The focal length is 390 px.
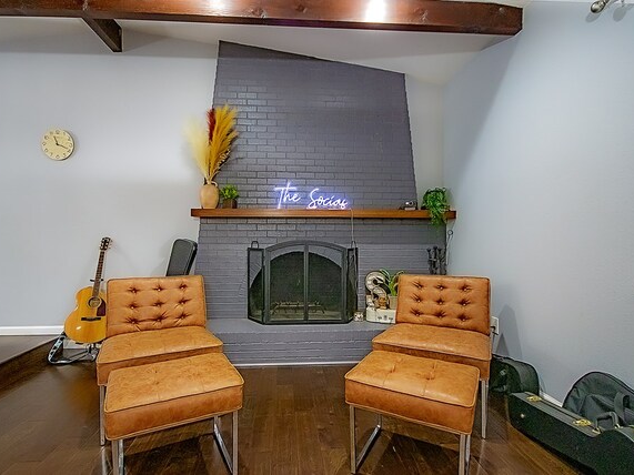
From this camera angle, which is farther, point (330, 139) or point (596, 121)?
point (330, 139)

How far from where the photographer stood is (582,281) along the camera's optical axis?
2.16m

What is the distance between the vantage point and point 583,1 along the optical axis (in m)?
2.20

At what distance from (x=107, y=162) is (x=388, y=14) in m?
2.82

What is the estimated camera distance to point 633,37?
1.86m

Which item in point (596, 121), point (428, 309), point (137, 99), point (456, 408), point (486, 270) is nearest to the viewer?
point (456, 408)

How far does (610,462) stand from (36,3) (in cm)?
397

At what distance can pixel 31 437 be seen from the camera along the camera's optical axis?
2.07m

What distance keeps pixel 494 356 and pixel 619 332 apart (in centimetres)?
93

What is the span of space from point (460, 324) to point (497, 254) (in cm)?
85

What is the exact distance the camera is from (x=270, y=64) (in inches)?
152

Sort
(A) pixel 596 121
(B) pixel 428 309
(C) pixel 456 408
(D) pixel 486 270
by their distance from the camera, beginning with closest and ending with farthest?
(C) pixel 456 408 < (A) pixel 596 121 < (B) pixel 428 309 < (D) pixel 486 270

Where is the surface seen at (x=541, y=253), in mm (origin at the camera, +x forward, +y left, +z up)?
(2489, -1403, -101)

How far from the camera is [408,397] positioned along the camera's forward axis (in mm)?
1670

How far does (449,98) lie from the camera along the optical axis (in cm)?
393

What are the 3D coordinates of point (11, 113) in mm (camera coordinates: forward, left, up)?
(3633, 2841, 1151)

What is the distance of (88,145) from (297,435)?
10.7ft

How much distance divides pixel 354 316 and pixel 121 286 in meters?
2.08

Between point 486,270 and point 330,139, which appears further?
point 330,139

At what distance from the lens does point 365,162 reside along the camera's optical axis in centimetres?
392

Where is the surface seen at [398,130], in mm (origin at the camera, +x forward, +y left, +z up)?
(3968, -811, 1074)

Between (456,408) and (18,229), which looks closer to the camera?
(456,408)

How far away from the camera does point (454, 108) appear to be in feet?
12.4
